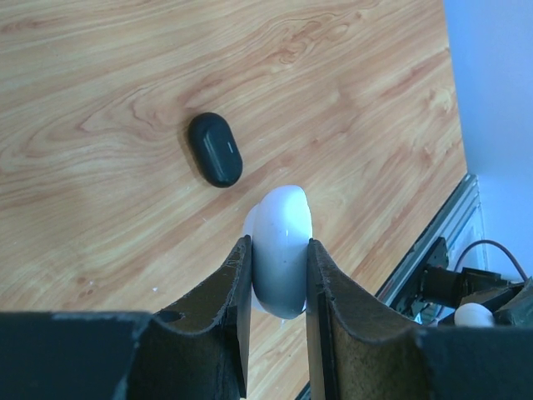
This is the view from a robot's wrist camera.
The longest side of the shut black oval case at pixel (215,149) is approximately 0.067m.
The breadth of the shut black oval case at pixel (215,149) is about 0.038m.
The camera's distance to the white charging case at pixel (283,218) comes out to 0.135m.
